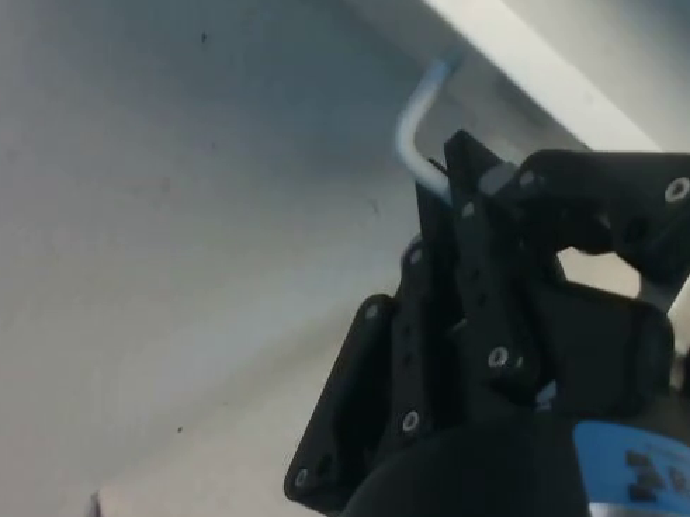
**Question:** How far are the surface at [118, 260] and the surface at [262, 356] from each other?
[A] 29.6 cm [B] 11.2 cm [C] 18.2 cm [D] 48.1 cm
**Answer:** B

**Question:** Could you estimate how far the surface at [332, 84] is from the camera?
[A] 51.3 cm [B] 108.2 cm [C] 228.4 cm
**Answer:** A

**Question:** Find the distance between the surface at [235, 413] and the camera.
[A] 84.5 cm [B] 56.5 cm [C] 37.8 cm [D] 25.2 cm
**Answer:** B

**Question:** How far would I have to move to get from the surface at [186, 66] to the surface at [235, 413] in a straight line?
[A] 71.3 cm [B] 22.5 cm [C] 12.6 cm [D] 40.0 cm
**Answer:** B

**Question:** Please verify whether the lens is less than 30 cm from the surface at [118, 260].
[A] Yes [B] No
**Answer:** B

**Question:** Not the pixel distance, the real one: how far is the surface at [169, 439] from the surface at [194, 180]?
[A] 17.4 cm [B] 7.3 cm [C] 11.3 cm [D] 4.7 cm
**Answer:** A

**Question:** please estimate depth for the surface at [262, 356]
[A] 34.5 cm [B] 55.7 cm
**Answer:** B

